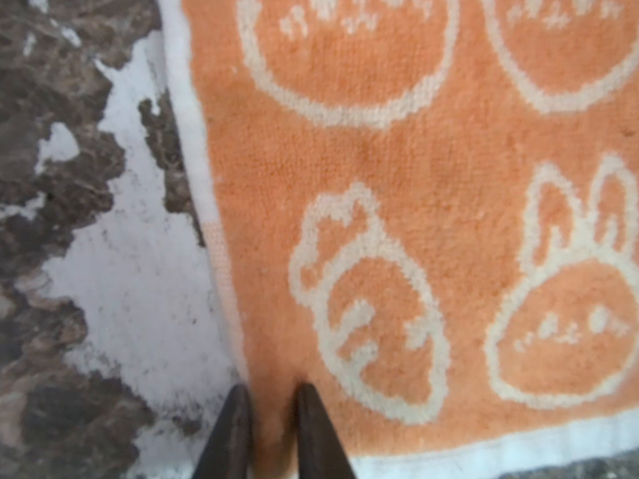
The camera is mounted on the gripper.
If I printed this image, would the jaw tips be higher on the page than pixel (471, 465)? Yes
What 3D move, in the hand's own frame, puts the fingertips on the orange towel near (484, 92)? Right 5.5 centimeters, up 7.0 centimeters and forward 3.0 centimeters
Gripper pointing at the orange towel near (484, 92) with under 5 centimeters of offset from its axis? No
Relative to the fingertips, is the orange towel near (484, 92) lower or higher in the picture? Higher
